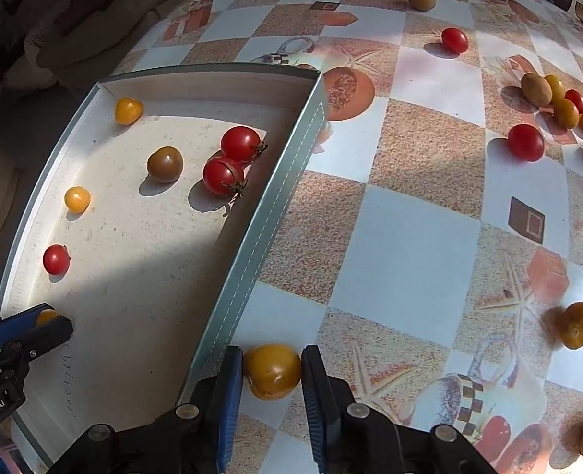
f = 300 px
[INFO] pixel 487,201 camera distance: 133 millimetres
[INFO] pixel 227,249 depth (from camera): 153 millimetres
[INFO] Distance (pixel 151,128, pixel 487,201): 230 millimetres
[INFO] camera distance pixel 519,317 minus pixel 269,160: -55 millimetres
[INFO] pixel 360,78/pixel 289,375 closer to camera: pixel 289,375
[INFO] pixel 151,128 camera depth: 201 millimetres
